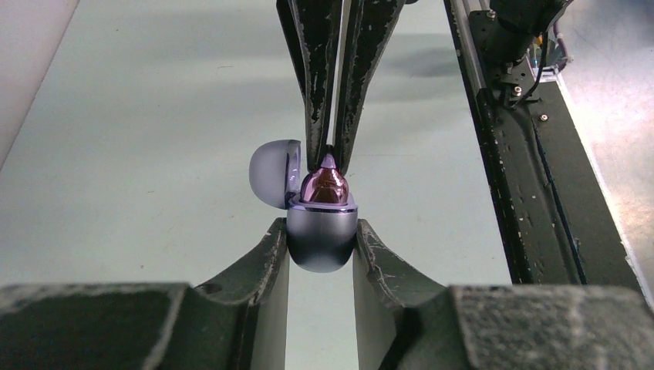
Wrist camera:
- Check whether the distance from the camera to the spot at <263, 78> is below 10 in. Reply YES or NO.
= NO
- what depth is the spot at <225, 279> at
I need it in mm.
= 82
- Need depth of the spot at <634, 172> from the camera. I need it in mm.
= 442
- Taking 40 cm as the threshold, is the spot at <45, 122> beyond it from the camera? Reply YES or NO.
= YES
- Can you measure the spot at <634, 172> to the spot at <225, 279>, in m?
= 0.57
